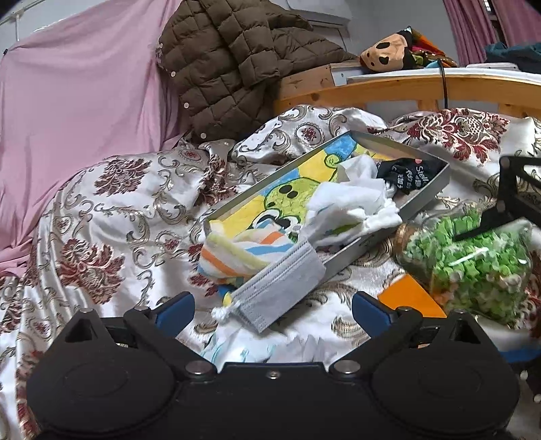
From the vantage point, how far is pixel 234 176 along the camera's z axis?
0.73 metres

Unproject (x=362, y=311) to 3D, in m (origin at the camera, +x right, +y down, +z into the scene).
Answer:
(0.045, 0.039, 0.119)

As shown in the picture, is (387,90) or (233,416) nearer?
(233,416)

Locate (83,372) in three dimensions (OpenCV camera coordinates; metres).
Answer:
(-0.052, 0.038, 0.046)

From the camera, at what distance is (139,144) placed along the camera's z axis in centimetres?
93.8

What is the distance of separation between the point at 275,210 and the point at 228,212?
0.320 feet

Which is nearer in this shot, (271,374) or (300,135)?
(271,374)

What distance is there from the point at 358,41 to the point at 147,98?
7.179 ft

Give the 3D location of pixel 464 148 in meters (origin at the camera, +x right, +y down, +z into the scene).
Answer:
(0.315, -0.142, 0.315)

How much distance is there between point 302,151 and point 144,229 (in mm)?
428

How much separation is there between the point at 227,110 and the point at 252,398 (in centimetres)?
88.0

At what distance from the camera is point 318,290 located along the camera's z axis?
0.969 feet

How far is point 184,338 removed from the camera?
0.27 metres

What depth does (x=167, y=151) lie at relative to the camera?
681 mm

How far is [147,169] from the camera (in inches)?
23.92

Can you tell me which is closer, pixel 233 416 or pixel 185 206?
pixel 233 416

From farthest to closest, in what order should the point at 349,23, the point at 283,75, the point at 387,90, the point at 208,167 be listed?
the point at 349,23 > the point at 283,75 > the point at 208,167 > the point at 387,90

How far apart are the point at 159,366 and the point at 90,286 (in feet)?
1.52

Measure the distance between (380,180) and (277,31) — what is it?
81.8 centimetres

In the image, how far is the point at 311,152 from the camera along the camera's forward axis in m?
0.50

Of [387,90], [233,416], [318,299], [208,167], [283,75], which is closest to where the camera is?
[233,416]

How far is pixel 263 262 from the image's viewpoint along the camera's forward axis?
0.881 feet

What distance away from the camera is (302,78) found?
0.69 meters
